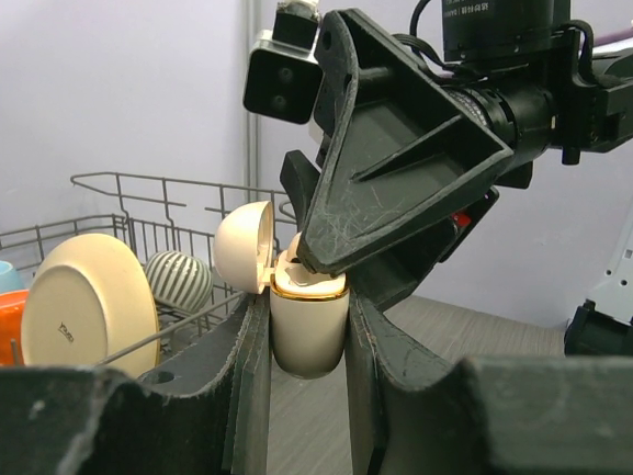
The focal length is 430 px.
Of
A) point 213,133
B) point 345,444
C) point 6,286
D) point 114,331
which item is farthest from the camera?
point 213,133

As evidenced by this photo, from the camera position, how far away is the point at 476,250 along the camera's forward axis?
0.807m

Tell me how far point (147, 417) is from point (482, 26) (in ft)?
0.767

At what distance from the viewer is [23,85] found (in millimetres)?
634

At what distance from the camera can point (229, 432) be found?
0.067 meters

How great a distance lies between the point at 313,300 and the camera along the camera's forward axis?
11.1cm

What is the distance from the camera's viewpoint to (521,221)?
757mm

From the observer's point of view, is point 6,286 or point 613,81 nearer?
point 613,81

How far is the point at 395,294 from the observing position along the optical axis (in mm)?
193

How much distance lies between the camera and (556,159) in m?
0.712

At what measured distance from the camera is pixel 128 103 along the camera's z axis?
77.5cm

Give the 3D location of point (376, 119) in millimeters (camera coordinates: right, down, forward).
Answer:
(23, -45, 163)

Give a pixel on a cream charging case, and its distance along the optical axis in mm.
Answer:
[308,334], 114 mm

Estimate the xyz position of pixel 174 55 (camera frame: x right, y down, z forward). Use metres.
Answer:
(-0.273, -0.352, 0.834)

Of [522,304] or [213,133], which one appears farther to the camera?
[213,133]

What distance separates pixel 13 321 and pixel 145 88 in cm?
49.9

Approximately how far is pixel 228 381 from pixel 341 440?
443 mm

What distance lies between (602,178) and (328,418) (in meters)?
0.572
